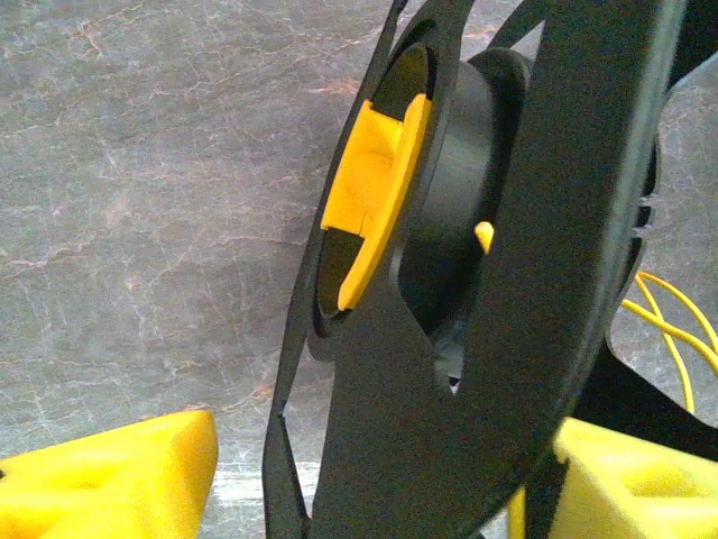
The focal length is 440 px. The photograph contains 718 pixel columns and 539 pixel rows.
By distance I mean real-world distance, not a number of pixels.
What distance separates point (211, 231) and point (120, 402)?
0.117 m

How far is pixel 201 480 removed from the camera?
0.089 m

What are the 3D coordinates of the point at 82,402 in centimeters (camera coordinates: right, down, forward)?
(-16.2, 7.9, 26.1)

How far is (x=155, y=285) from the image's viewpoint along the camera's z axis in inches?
10.66

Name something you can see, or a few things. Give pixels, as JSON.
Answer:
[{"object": "spool", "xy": [539, 225]}]

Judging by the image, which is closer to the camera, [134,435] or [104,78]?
[134,435]

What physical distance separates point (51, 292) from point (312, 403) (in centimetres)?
17.2

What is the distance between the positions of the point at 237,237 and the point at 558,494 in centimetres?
24.5

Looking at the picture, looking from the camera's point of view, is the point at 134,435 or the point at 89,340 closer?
the point at 134,435

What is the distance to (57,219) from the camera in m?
0.258

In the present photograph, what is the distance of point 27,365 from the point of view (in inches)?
10.01

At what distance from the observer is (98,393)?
263 millimetres

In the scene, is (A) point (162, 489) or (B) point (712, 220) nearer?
(A) point (162, 489)

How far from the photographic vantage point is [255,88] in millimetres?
285

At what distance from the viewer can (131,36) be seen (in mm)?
268

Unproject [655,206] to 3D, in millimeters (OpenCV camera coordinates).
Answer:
(249, -53, 360)

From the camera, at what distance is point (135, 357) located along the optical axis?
0.268 metres

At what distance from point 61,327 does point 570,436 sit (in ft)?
0.917
